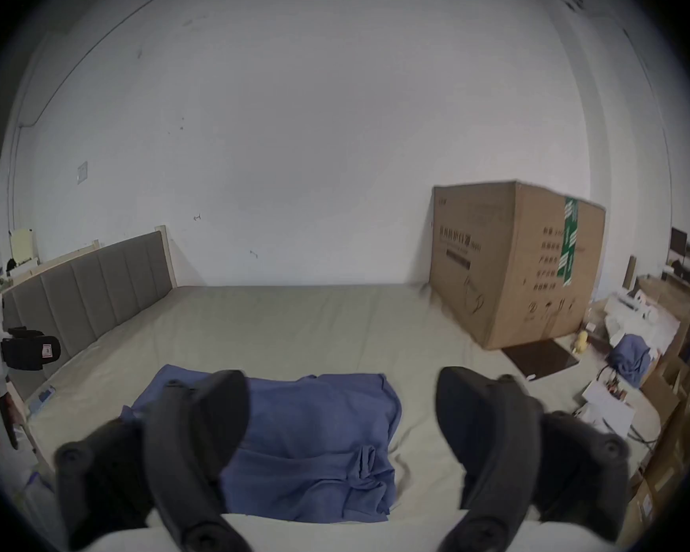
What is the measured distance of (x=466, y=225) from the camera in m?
0.722

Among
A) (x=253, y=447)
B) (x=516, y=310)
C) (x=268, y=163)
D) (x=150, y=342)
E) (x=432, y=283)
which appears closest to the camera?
(x=253, y=447)

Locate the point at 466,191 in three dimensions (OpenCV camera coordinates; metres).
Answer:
(0.438, -0.300, 0.695)

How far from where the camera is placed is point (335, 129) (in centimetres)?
91.4

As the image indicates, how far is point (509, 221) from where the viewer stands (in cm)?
47.5

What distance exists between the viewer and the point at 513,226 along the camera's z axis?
46.5 centimetres

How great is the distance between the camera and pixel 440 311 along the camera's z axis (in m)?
0.845

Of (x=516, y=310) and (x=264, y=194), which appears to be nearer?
(x=516, y=310)

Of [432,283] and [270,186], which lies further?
[432,283]

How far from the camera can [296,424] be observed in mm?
375

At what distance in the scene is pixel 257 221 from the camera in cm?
105.8

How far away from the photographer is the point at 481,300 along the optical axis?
63.6 centimetres

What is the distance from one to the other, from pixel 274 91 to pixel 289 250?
83.7 cm

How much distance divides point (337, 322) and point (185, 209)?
1.045m

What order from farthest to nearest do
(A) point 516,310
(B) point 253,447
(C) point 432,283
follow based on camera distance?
(C) point 432,283, (A) point 516,310, (B) point 253,447

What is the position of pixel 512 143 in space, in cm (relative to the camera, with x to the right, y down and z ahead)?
(95.1, -74.0, 88.9)

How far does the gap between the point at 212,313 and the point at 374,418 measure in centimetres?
76.6

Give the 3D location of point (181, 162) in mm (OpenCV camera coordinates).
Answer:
(-904, -631, 929)

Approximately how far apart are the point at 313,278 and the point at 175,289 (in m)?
0.849

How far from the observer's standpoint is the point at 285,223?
1.064m

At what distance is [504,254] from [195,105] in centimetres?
156.6

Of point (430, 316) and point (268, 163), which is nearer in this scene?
point (430, 316)

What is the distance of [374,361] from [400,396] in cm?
13.6
